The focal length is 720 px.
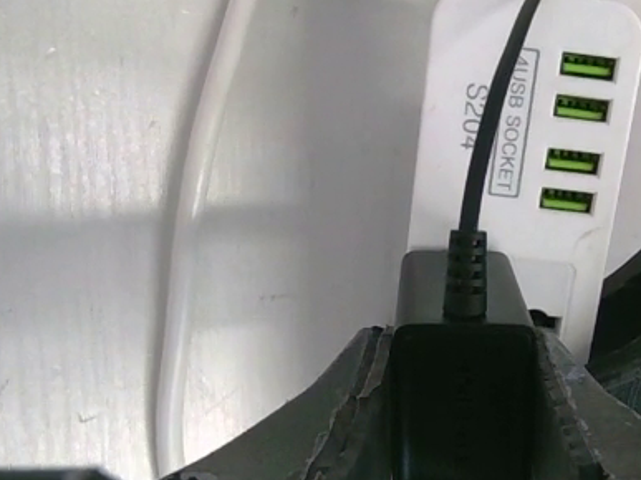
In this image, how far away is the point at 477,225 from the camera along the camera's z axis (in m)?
0.147

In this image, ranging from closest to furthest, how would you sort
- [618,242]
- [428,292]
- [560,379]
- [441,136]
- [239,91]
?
[560,379], [428,292], [441,136], [239,91], [618,242]

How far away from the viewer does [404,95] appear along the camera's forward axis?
237 millimetres

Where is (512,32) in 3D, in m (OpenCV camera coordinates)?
(0.040, -0.044, 0.148)

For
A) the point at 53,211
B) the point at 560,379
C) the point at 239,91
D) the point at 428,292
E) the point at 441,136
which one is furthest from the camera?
the point at 239,91

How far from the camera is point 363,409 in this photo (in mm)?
99

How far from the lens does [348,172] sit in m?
0.229

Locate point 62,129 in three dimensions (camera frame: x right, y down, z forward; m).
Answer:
(-0.060, -0.026, 0.188)

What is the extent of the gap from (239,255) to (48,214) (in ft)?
0.163

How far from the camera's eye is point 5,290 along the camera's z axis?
18.5 cm

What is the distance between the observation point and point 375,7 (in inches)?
8.97

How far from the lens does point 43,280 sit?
0.621 feet

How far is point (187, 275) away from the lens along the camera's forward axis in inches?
8.15

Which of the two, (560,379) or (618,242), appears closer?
(560,379)

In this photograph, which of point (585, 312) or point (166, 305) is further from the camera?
point (166, 305)

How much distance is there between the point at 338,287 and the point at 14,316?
8.9cm

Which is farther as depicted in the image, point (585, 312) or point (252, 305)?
point (252, 305)

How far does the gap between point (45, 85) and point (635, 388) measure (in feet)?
0.517

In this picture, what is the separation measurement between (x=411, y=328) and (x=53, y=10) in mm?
119

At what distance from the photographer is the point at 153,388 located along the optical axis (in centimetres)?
20.6

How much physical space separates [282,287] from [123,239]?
0.155 ft

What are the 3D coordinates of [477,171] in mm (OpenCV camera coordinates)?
(33, -14, 147)

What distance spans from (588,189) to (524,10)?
0.041 meters
